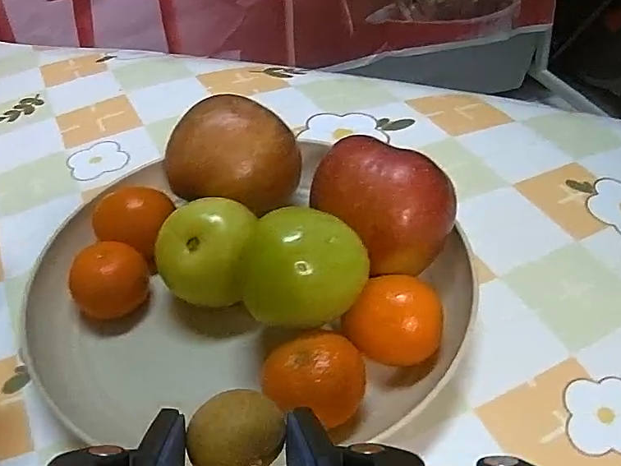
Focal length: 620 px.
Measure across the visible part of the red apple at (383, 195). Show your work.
True size ≈ 6.3 cm
Edge pixels: (336, 142), (436, 255)
Apparent size = √((436 − 336)² + (255 − 142)²) = 151 px
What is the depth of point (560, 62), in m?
1.172
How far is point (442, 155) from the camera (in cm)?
34.3
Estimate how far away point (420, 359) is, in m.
0.222
